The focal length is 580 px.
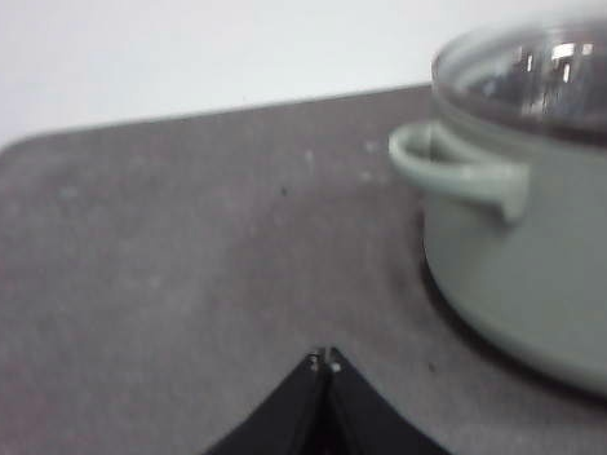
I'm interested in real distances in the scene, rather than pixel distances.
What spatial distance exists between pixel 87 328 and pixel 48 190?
10.38 inches

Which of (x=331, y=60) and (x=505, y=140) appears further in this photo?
(x=331, y=60)

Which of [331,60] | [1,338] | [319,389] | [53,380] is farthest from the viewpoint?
[331,60]

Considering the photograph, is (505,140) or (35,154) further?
(35,154)

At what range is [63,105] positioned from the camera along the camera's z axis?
0.760m

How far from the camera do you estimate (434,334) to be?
32.8cm

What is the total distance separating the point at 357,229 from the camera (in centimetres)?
44.7

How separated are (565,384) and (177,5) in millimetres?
621

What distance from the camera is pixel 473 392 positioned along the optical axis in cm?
28.4

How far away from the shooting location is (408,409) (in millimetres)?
281

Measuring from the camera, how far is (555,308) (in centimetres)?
24.7

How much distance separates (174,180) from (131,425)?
31.9cm

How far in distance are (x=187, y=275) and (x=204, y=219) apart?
0.289 feet

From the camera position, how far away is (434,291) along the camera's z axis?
36.3 cm

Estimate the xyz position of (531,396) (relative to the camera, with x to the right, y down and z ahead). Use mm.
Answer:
(110, 81, 278)

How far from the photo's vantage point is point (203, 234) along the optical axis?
0.469 meters

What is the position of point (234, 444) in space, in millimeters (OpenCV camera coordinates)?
(-10, 33, 88)

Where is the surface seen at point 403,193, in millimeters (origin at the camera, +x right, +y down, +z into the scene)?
(84, -29, 491)

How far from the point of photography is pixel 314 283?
387 millimetres

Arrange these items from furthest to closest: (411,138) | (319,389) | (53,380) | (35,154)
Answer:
(35,154) > (53,380) > (411,138) > (319,389)

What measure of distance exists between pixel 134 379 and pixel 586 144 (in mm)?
254

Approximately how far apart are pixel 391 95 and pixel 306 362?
657 millimetres

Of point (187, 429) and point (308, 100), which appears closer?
point (187, 429)
